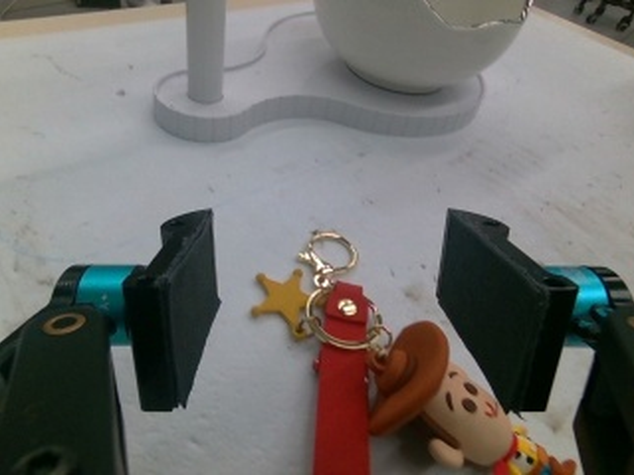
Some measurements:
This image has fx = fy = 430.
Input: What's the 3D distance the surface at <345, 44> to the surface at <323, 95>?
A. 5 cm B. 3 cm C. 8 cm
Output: B.
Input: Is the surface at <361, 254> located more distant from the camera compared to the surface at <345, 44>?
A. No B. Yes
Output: A.
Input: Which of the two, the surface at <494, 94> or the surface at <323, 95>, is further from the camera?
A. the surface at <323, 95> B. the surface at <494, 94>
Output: B.
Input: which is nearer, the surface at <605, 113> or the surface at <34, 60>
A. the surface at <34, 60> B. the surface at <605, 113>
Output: A.
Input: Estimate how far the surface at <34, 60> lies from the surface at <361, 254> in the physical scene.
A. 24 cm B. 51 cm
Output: A.
